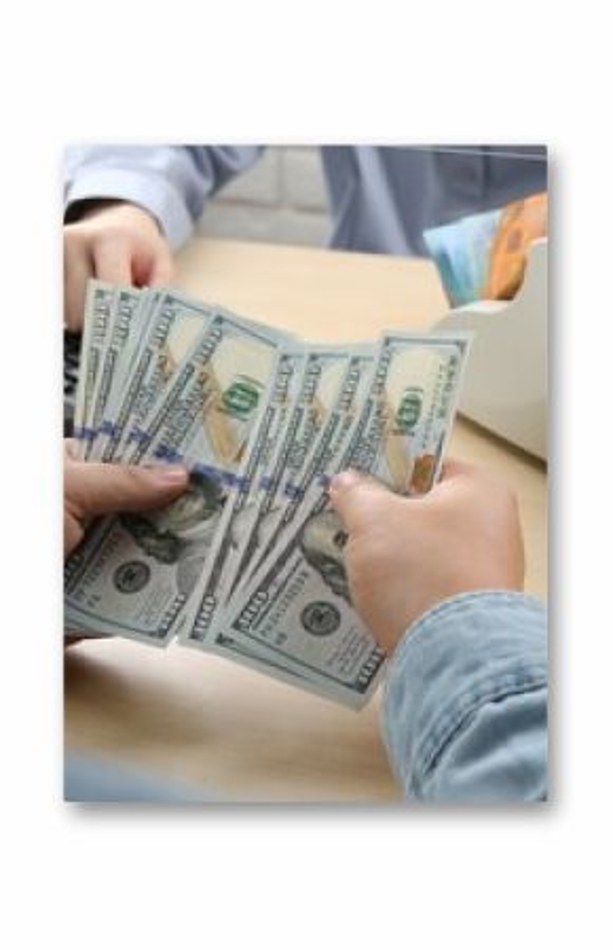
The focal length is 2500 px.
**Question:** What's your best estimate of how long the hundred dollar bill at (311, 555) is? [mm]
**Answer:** 159 millimeters

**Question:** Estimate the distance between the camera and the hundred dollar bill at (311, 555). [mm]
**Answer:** 1107 millimeters

